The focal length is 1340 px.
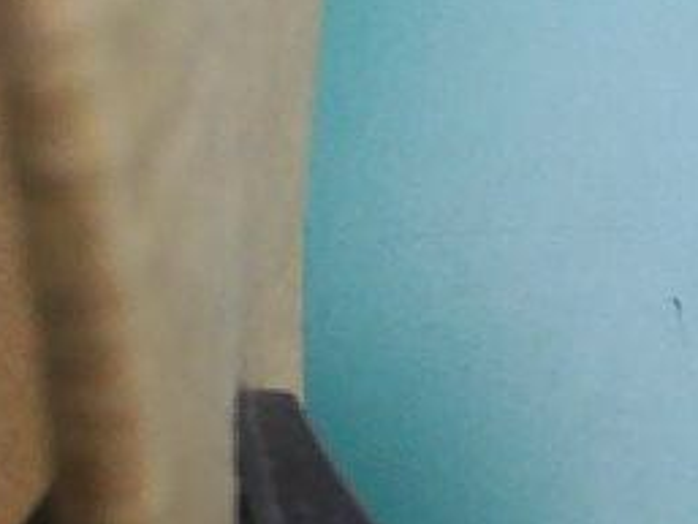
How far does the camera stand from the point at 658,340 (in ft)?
1.120

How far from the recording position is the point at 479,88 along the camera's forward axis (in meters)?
0.365

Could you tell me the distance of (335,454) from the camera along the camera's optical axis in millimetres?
342

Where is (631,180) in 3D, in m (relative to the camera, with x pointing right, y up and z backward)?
(0.071, 0.021, -0.353)

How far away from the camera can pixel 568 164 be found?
0.356 metres

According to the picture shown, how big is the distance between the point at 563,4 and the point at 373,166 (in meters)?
0.068

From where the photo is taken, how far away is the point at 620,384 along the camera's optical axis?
339mm

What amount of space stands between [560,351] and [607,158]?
0.171 feet

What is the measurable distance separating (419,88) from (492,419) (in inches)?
3.58

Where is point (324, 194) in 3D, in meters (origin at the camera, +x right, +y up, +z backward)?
(-0.006, 0.018, -0.362)

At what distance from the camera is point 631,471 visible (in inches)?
13.12

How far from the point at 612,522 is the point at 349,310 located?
7.9 centimetres

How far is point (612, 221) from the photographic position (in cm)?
35.1

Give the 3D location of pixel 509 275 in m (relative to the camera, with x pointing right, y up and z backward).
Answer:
(0.040, -0.003, -0.350)

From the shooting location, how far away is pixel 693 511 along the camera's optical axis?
1.081 ft

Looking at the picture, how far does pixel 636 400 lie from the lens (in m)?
0.338
